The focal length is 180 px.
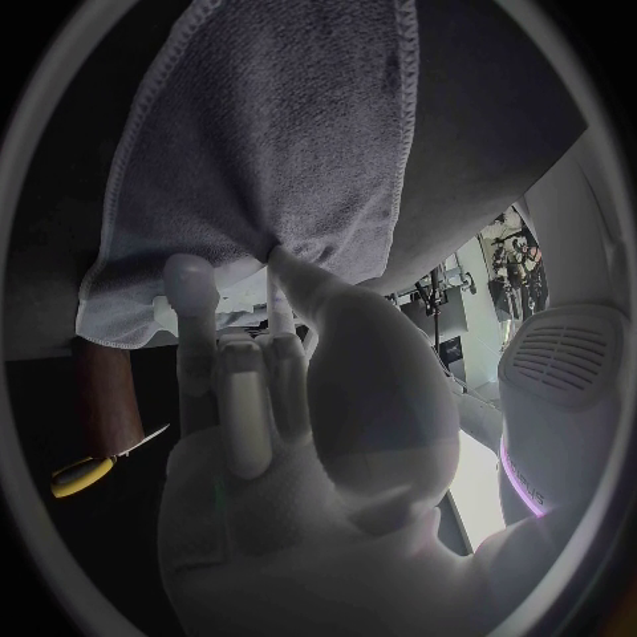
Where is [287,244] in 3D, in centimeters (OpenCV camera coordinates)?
(-1.9, -4.2, 12.3)

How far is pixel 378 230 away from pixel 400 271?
0.765 ft

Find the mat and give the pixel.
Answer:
(267, 133)

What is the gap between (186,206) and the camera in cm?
6.0

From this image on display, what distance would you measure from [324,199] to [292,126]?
0.146ft

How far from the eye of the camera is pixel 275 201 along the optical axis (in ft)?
0.262

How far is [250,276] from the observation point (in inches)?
5.86

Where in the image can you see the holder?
(106, 385)

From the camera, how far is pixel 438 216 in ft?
0.482

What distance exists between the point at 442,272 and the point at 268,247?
1475 millimetres

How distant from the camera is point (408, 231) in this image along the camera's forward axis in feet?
0.549

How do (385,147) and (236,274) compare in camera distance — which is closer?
(385,147)

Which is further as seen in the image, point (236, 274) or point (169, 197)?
point (236, 274)

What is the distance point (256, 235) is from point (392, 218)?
0.102 meters

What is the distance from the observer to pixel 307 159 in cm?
6.3

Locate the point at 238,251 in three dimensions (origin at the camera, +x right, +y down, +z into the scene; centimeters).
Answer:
(-5.0, -3.5, 10.8)

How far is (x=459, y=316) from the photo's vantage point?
117.4 cm

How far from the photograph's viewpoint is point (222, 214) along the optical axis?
0.074m

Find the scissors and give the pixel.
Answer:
(96,470)

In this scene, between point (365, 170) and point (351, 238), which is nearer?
point (365, 170)
